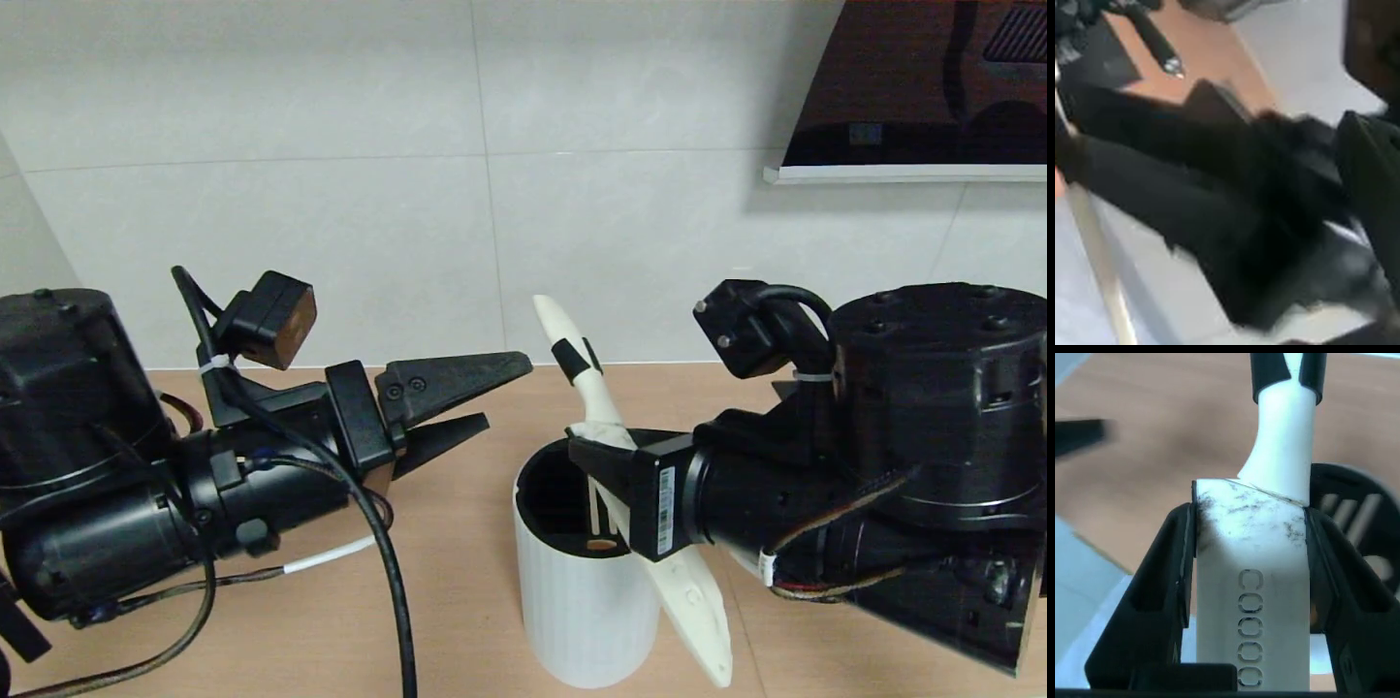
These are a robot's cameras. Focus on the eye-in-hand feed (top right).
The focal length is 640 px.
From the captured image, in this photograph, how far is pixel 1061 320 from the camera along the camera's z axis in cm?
195.8

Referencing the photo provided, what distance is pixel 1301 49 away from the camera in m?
2.165

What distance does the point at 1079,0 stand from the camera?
89.9 cm

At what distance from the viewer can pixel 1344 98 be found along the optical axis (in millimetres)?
2158

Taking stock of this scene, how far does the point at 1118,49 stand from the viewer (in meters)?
1.122

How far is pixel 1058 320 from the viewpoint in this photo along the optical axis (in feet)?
6.354

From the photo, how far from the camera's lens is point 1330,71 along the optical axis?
7.059 feet

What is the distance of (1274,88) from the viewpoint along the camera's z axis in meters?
2.190
